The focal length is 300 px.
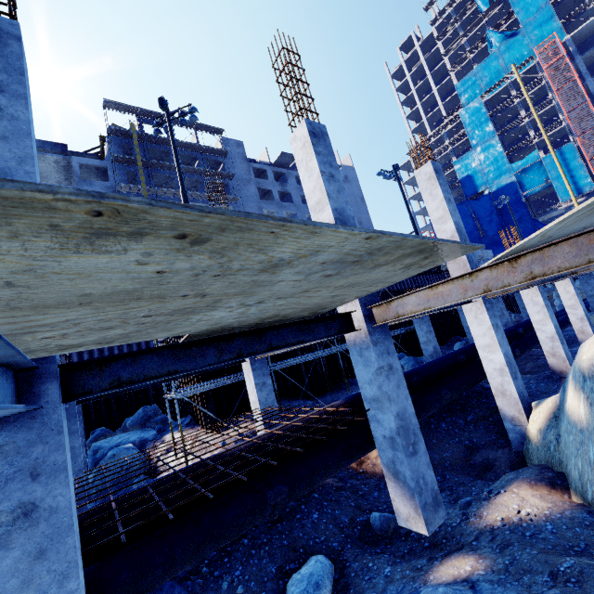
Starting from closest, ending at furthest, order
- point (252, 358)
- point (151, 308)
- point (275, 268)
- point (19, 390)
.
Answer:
point (275, 268) < point (151, 308) < point (19, 390) < point (252, 358)

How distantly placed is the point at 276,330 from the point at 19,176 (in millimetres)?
3506

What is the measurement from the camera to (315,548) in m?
5.98

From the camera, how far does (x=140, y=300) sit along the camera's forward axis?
1573 millimetres

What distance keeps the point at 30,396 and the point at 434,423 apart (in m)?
11.0

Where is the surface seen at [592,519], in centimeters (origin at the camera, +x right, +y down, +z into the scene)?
(474, 356, 476)

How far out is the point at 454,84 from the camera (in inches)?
2386

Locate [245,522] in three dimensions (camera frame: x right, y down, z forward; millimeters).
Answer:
(-905, 3971, 5219)

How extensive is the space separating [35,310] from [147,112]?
5052 cm

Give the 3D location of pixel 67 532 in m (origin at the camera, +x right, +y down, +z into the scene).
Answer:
(-1.99, 2.04, 2.58)

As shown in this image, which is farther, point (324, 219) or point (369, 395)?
point (324, 219)

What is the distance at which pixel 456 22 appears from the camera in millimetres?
60406

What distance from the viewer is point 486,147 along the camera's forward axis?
5359cm

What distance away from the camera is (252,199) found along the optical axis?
158 feet

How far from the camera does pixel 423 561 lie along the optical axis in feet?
17.1

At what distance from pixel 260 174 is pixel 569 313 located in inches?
1943

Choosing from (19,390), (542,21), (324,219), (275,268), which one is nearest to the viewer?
(275,268)

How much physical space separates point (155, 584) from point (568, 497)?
758 cm

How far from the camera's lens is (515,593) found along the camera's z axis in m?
3.73

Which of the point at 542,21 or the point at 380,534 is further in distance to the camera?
the point at 542,21

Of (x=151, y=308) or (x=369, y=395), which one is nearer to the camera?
(x=151, y=308)

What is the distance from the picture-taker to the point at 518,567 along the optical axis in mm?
4113

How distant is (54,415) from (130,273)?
2.51 meters
